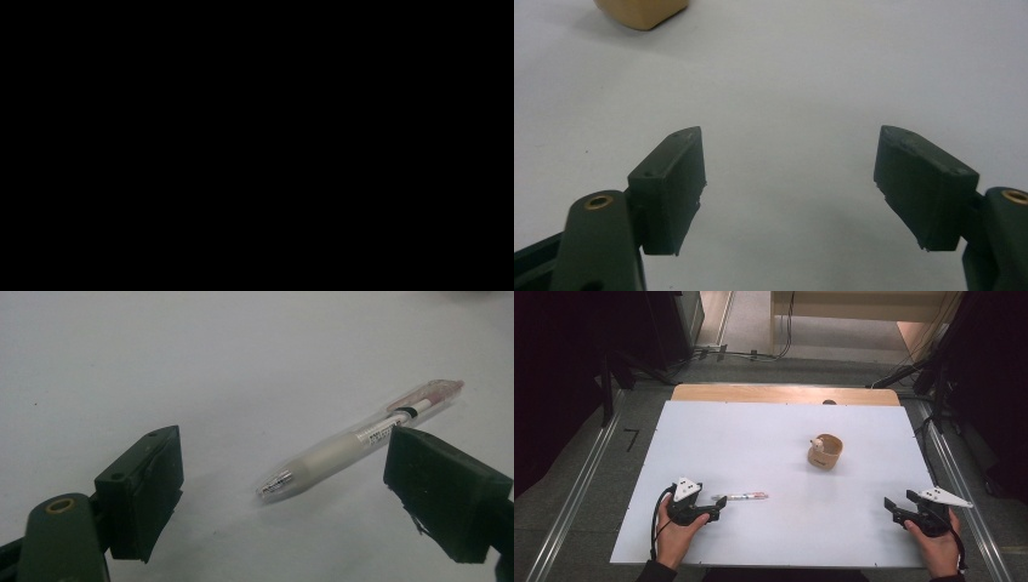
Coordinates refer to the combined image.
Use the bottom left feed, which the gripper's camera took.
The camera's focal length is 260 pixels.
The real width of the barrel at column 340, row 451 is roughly 1.8 cm.
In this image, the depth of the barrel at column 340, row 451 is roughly 13.2 cm.
